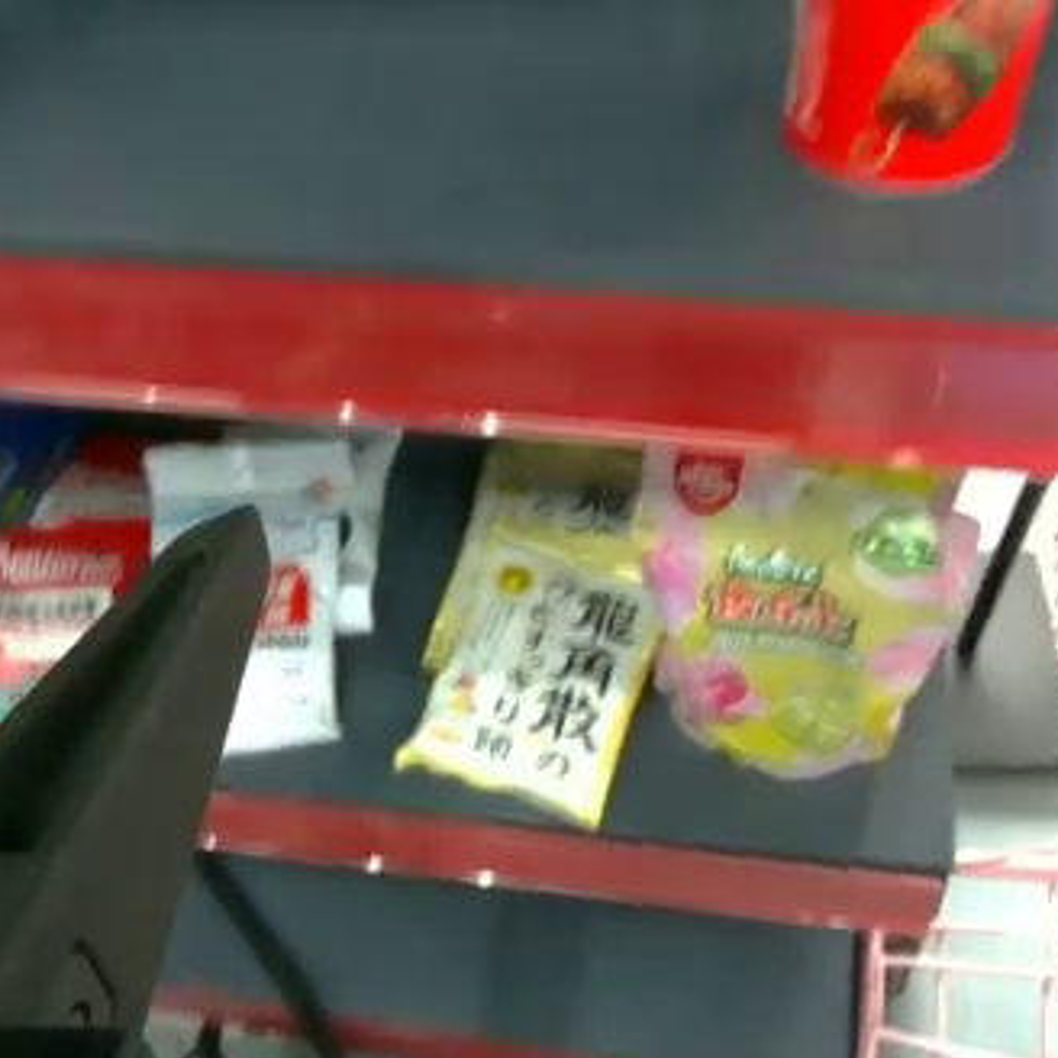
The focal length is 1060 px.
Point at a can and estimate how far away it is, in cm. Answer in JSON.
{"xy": [908, 66], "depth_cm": 26.2}
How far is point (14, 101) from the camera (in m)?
0.35
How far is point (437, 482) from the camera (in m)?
0.77
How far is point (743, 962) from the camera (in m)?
0.97
